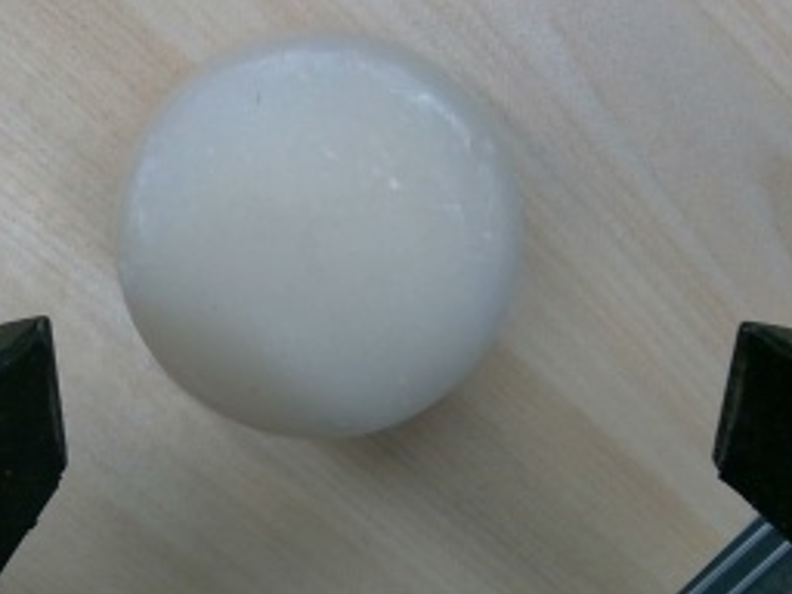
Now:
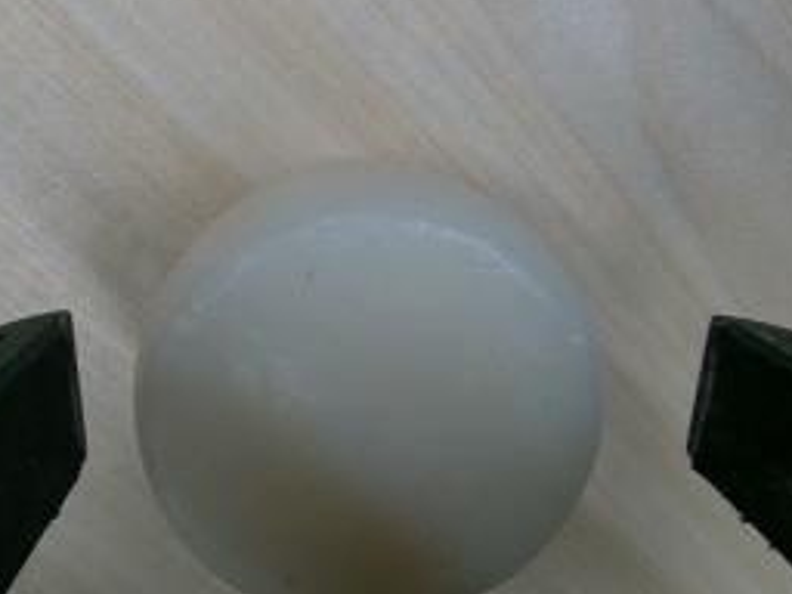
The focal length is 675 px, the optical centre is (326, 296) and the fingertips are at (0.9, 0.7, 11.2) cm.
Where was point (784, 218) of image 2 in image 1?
[686, 99]
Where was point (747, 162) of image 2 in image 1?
[648, 49]
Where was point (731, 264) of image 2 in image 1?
[644, 143]
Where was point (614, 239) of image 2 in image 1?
[538, 124]
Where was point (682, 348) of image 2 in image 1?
[609, 223]
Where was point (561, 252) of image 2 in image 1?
[489, 128]
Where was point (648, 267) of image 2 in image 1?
[570, 148]
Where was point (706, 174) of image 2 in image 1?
[614, 61]
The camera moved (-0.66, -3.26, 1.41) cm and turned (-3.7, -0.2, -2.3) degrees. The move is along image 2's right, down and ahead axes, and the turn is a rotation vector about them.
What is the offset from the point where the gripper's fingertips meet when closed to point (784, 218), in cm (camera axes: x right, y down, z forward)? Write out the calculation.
Match in image 1: (686, 99)
Lens distortion: small
Corrected for the turn = (686, 99) rotated by (3.7, 0.2, 2.3) degrees = (705, 65)
Shift in y = 65 − 218 = -153 px
Pixels from centre = 65 − 296 = -231 px
Depth = (focal length × move down − pixels from centre × move ahead) ÷ shift = (675 × (-3.26) − (-231) × 1.41) ÷ (-153) = (-2200.5 − (-325.71)) ÷ (-153) = -1874.79 ÷ (-153) = 12.3 cm
Right of the camera = (x − centre x) × depth ÷ focal length = (784 − 326) × 12.3 ÷ 675 = 8.3 cm
Down from the camera = (y − centre y) × depth ÷ focal length = (218 − 296) × 12.3 ÷ 675 = -1.4 cm
Offset = (right, down, depth) − fingertips = (8.3, -1.4, 12.3) − (0.9, 0.7, 11.2) = (7.4, -2.1, 1.1) cm
Between the fingers? no
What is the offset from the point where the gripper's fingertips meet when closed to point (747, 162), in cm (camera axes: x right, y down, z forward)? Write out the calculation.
Match in image 1: (648, 49)
Lens distortion: small
Corrected for the turn = (648, 49) rotated by (3.7, 0.2, 2.3) degrees = (670, 12)
Shift in y = 12 − 162 = -150 px
Pixels from centre = 12 − 296 = -284 px
Depth = (focal length × move down − pixels from centre × move ahead) ÷ shift = (675 × (-3.26) − (-284) × 1.41) ÷ (-150) = (-2200.5 − (-400.44)) ÷ (-150) = -1800.06 ÷ (-150) = 12.0 cm
Right of the camera = (x − centre x) × depth ÷ focal length = (747 − 326) × 12.0 ÷ 675 = 7.5 cm
Down from the camera = (y − centre y) × depth ÷ focal length = (162 − 296) × 12.0 ÷ 675 = -2.4 cm
Offset = (right, down, depth) − fingertips = (7.5, -2.4, 12.0) − (0.9, 0.7, 11.2) = (6.6, -3.1, 0.8) cm
Between the fingers? no
